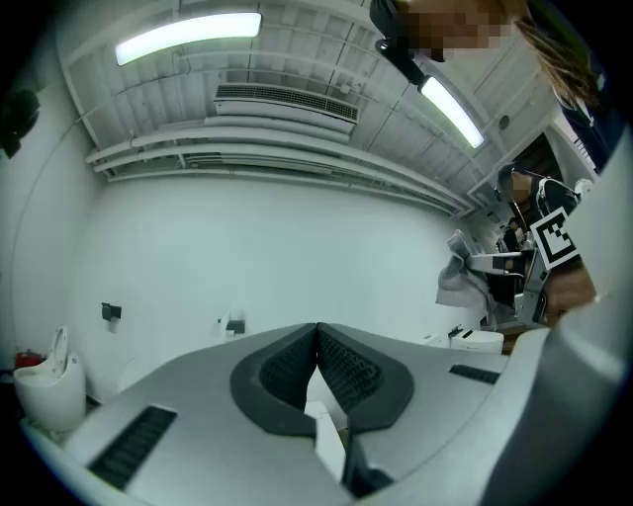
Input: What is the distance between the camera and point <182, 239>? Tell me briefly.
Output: Along the camera's viewing axis, point <182, 239> is 44.9 inches out.
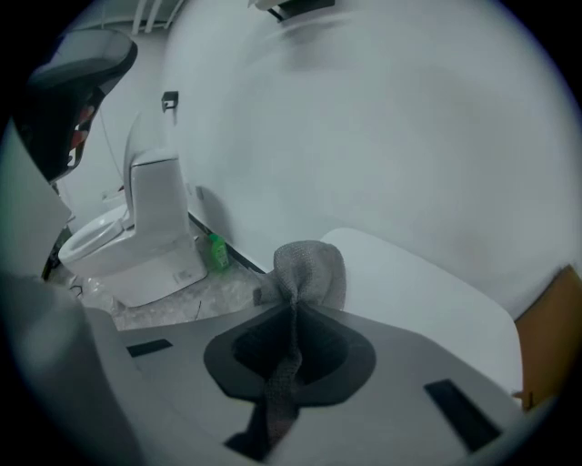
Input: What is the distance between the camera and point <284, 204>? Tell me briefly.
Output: Along the camera's viewing axis, point <284, 204> is 17.0 inches out.
